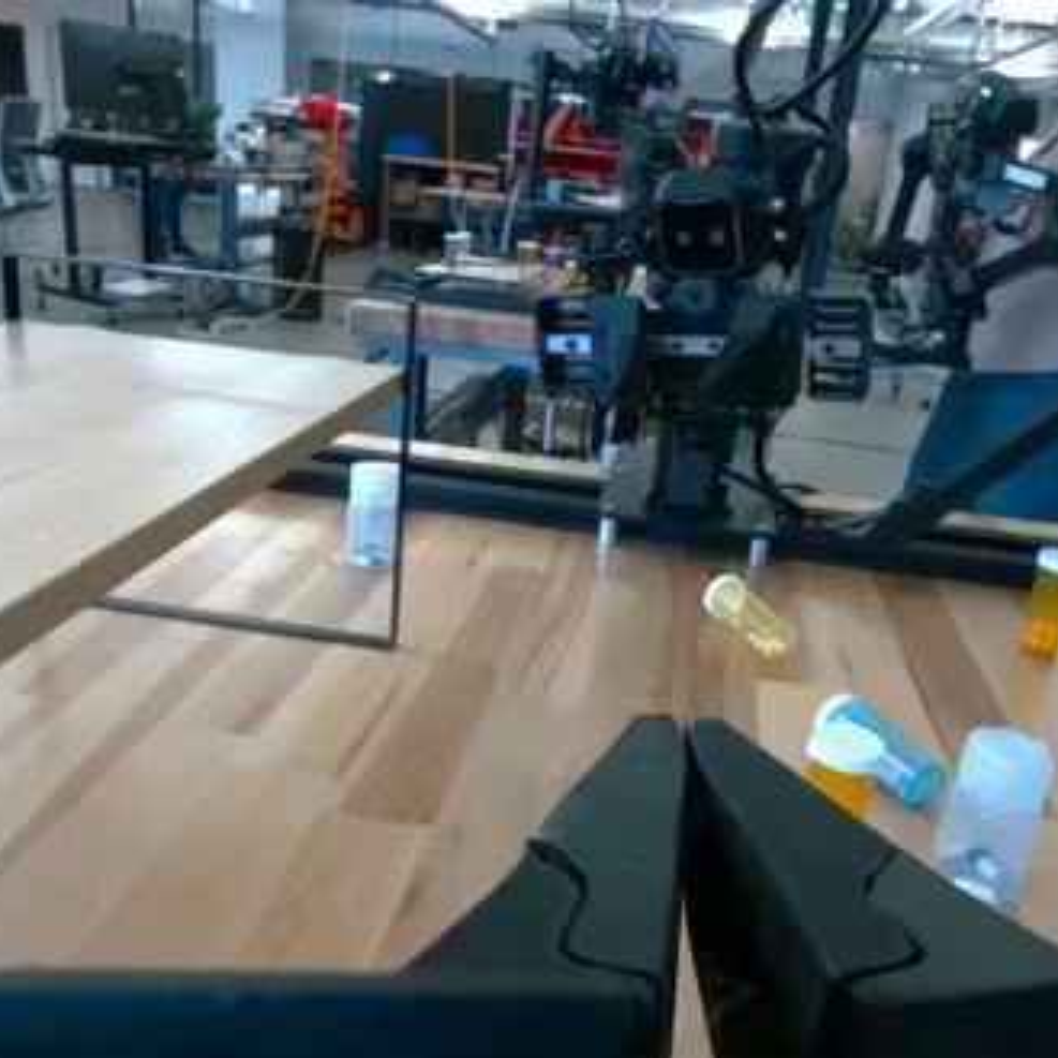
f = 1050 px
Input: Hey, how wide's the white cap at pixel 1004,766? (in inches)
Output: I'd say 1.2 in.
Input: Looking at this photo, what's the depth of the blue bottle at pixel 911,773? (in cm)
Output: 45.7 cm from the camera.
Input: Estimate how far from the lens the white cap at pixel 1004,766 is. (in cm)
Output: The camera is 37.7 cm from the white cap at pixel 1004,766.
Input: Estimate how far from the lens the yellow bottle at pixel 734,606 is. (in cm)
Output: 61.4 cm.
